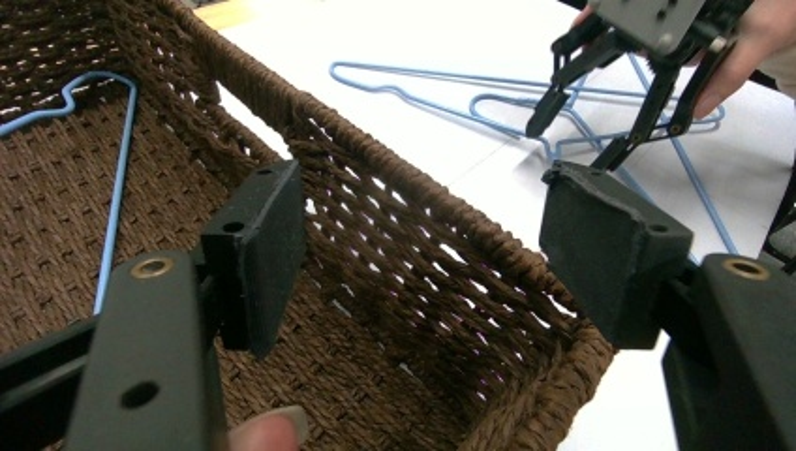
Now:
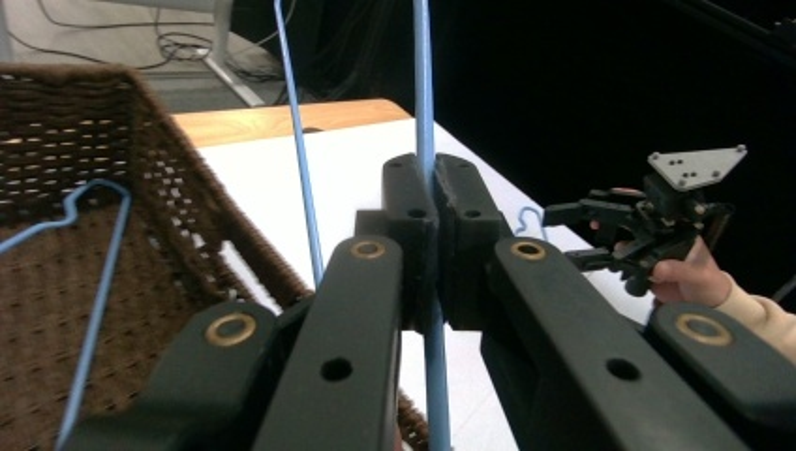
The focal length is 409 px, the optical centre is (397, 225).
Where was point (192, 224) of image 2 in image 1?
[183, 81]
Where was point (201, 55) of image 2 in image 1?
out of view
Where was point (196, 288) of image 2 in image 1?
[212, 159]
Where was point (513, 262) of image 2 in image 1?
on the gripper
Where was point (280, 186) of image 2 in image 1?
[299, 56]
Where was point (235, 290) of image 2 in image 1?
[240, 138]
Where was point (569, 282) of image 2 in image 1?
on the gripper
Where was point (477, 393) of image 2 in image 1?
hidden
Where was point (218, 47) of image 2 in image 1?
out of view
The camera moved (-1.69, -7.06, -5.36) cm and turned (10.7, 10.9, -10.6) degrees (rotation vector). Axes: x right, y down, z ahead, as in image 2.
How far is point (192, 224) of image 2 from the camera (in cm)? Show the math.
Same point in image 1: (183, 81)
Lens distortion: small
Corrected for the turn = (183, 81) rotated by (-10.7, -10.9, 10.6) degrees = (116, 105)
Shift in y = 105 - 224 = -119 px
Pixels from centre = 105 - 225 = -120 px
Depth = (focal length × move down - pixels from centre × move ahead) / shift = (409 × (-7.06) - (-120) × (-5.36)) / (-119) = (-2887.54 - 643.2) / (-119) = -3530.74 / (-119) = 29.7 cm
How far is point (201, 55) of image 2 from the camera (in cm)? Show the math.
Same point in image 1: out of view, so can't triangulate
Depth by eye ≈ 192.3 cm
